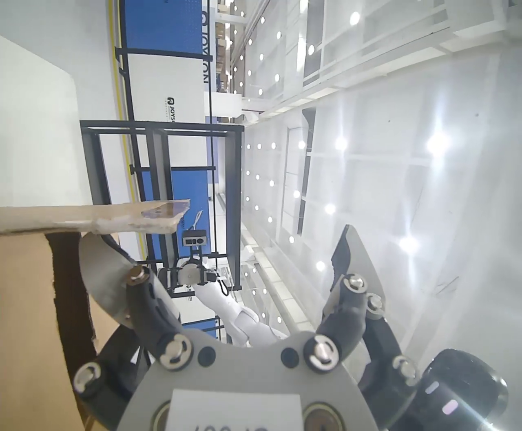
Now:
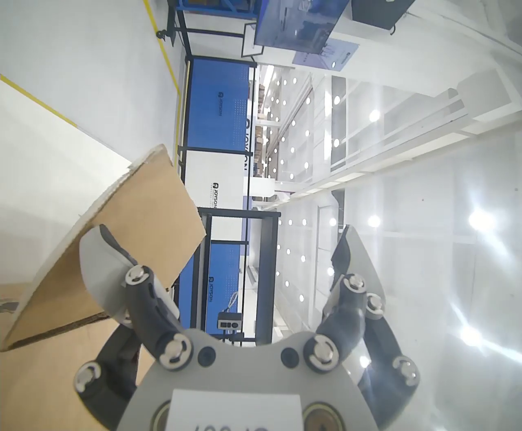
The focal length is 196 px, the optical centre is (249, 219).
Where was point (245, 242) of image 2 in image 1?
[212, 168]
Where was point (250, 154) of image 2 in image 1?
[209, 58]
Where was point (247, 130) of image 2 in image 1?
[204, 28]
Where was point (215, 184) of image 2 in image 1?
[170, 99]
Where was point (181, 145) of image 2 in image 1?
[120, 47]
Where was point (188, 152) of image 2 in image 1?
[130, 55]
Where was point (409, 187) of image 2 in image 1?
[379, 107]
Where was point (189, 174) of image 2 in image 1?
[134, 86]
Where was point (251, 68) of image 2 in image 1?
out of view
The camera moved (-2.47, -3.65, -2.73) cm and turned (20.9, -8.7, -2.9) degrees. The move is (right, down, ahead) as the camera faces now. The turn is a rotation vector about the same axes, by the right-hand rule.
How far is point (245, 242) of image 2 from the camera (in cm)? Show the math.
In image 1: (212, 168)
Lens distortion: small
Without the rotation = (212, 168) rotated by (-20.9, 8.7, 2.9) degrees = (244, 240)
Parallax in y = 240 − 242 = -2 px, too small to triangulate
Depth by eye ≈ 307.9 cm
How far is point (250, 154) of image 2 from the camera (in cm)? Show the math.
In image 1: (209, 58)
Lens distortion: too large to triangulate
Depth by eye ≈ 308.8 cm
